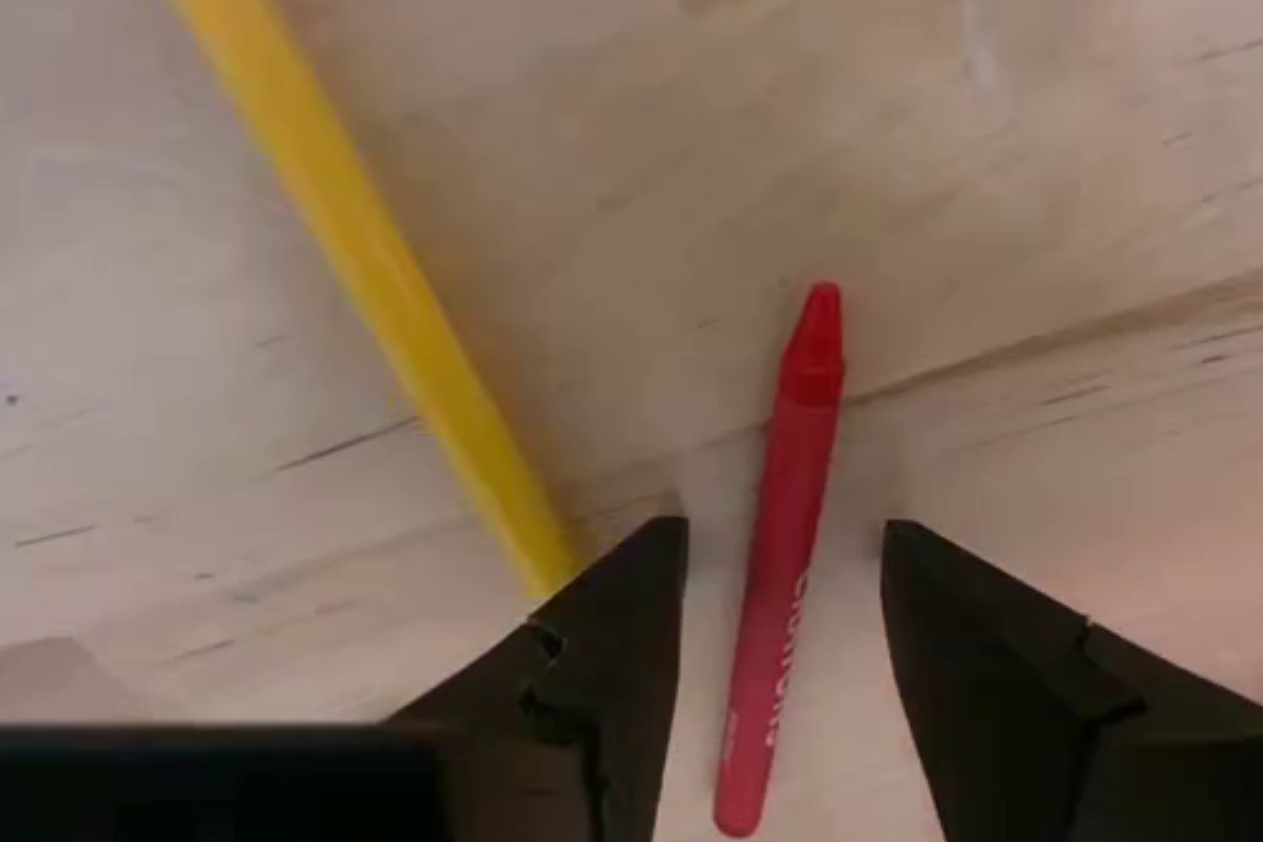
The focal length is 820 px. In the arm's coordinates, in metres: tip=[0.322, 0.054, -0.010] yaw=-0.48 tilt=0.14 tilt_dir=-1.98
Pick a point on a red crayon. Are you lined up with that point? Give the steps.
Red crayon: pixel (810, 364)
Spot straight below the gripper: (789, 553)
Offset right in the picture: about 0.002 m
Offset up in the picture: about 0.029 m
Picture right, in the arm's axes = (cos(yaw), sin(yaw)) = (cos(-0.48), sin(-0.48)) = (0.887, -0.462)
Picture up, in the arm's axes = (-sin(yaw), cos(yaw)) = (0.462, 0.887)
Move = offset right * picture right + offset up * picture up = 0.002 * (0.887, -0.462) + 0.029 * (0.462, 0.887) = (0.015, 0.025) m
New position = tip + move = (0.322, 0.054) + (0.015, 0.025) = (0.337, 0.079) m
Length of the move = sqrt(0.015^2 + 0.025^2) = 0.029 m
Lined up (within 0.02 m)? 0.029 >= 0.02, so no
